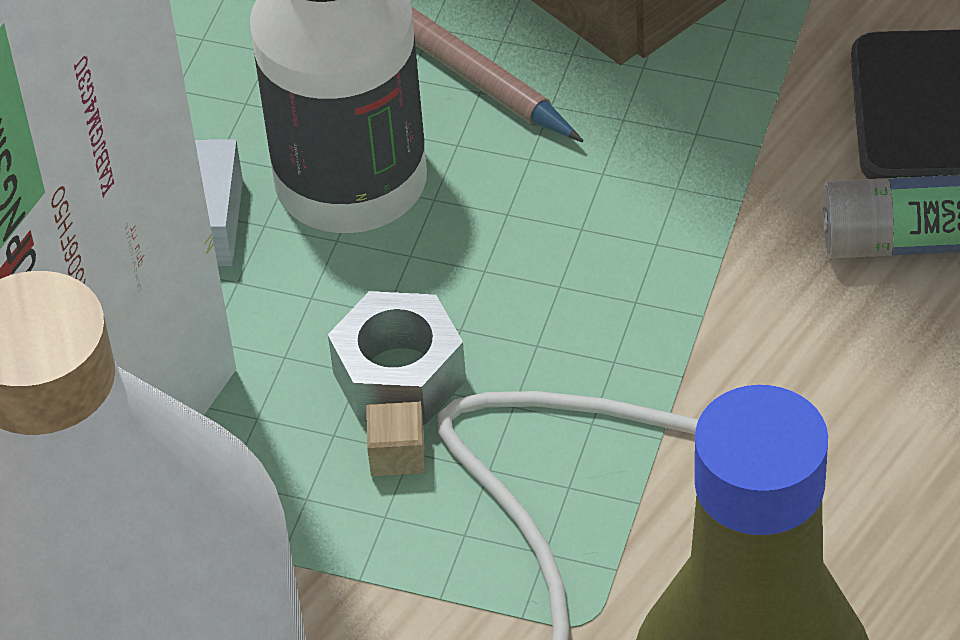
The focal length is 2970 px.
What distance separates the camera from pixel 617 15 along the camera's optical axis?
1.048 metres

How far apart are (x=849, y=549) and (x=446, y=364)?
0.142m

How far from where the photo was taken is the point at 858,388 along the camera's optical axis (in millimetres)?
969

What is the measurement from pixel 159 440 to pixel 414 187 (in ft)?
1.346

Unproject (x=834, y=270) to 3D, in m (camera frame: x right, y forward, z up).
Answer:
(0.120, 1.002, 0.017)

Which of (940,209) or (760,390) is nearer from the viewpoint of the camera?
(760,390)

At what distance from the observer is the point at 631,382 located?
0.975m

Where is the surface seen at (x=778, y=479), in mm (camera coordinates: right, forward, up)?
(67, 662, -36)

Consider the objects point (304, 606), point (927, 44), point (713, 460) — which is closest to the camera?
point (713, 460)

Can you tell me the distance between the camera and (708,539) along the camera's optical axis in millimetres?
686

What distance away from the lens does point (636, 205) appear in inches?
40.30

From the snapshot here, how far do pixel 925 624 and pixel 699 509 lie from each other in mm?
246

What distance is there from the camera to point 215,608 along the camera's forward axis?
63.3 centimetres

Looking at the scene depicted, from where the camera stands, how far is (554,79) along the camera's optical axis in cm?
106.4

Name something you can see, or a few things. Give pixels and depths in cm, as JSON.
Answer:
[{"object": "nut", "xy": [395, 330], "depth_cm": 98.1}, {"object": "cube", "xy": [395, 439], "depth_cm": 94.2}]

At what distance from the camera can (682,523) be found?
3.079 feet

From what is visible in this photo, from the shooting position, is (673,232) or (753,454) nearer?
(753,454)

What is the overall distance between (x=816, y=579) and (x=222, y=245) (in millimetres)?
360
